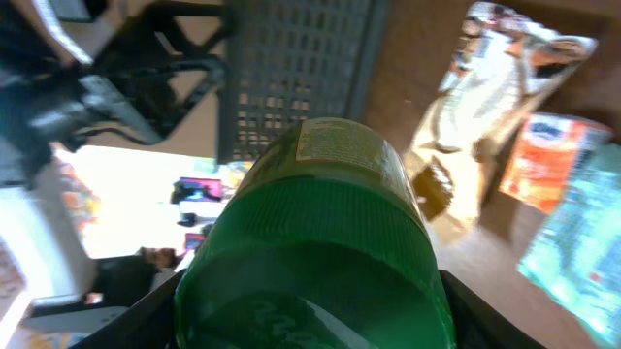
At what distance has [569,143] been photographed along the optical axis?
237mm

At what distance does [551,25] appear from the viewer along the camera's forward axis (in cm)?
28.0

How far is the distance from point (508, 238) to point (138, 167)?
124.30 inches

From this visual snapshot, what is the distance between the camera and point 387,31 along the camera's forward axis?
553 mm

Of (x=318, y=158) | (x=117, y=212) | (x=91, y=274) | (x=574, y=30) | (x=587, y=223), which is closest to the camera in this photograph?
(x=318, y=158)

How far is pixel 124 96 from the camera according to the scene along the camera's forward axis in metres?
0.226

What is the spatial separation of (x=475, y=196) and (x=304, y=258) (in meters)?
0.313

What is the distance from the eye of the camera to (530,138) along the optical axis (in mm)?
263

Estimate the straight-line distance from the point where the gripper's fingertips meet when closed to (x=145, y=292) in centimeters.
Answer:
41.6

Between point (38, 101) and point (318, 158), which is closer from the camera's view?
point (318, 158)

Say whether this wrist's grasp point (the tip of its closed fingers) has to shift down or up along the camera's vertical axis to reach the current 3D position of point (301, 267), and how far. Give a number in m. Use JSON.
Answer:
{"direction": "up", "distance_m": 0.017}

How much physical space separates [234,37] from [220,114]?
132 mm

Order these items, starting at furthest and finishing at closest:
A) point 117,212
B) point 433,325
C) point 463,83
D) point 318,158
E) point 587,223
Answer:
point 117,212
point 463,83
point 587,223
point 318,158
point 433,325

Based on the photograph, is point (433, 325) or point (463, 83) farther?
point (463, 83)

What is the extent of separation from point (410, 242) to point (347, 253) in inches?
0.67

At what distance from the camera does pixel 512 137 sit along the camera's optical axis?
0.308 m

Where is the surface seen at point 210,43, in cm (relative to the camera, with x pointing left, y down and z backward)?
(9.5, -12.7, -30.6)

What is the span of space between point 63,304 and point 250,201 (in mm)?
455

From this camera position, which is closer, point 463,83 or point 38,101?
point 38,101

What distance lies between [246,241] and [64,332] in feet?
1.566

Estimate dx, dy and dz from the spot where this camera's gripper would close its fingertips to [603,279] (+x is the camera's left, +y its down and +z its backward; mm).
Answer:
(-196, 35, -113)

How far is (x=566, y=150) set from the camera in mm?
238

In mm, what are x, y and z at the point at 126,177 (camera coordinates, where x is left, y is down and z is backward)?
(1700, 39, -2937)

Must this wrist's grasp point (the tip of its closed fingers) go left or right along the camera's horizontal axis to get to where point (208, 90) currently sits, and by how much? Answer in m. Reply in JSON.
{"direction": "left", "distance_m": 0.074}

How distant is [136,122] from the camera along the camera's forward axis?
9.26 inches

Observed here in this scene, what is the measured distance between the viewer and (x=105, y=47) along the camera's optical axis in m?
0.258

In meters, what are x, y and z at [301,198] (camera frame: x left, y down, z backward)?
(0.001, 0.005, -0.069)
